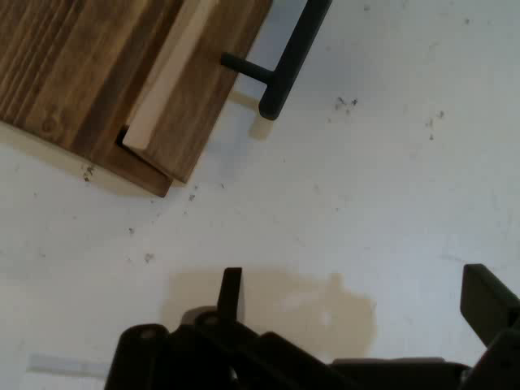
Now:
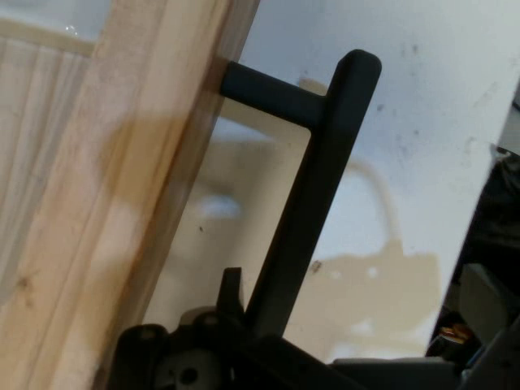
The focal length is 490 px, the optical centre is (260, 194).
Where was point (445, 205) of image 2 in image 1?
out of view
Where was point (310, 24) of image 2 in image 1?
out of view
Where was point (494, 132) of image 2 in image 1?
out of view
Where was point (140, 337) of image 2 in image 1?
on the gripper
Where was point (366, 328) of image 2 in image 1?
out of view
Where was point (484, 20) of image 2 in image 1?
out of view
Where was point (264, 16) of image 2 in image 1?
out of view
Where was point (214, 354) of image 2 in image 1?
on the gripper
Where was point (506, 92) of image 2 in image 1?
out of view
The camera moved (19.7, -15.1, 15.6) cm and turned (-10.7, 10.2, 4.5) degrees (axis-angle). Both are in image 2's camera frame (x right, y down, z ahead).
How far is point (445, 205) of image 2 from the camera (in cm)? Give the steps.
In image 1: out of view, so can't triangulate
Depth: about 25.7 cm
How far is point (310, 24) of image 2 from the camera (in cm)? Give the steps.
In image 1: out of view, so can't triangulate
Depth: about 25.2 cm
